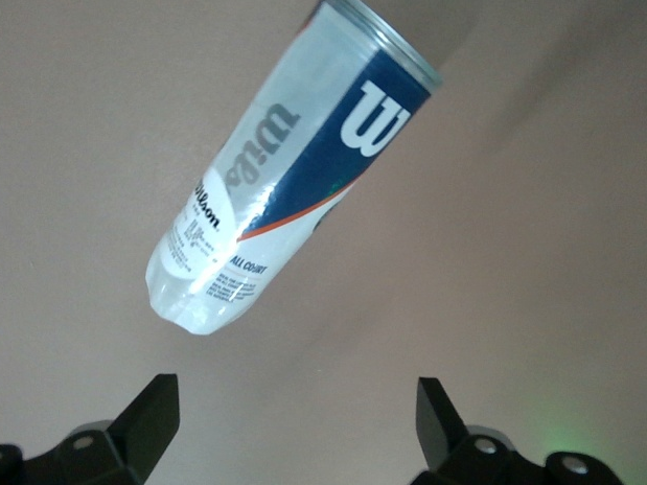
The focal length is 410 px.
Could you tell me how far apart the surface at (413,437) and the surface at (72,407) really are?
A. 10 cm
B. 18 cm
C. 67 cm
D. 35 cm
D.
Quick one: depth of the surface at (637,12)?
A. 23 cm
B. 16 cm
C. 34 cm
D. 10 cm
A.
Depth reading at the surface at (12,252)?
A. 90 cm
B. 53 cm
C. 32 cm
C.
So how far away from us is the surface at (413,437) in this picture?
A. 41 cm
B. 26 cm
A.
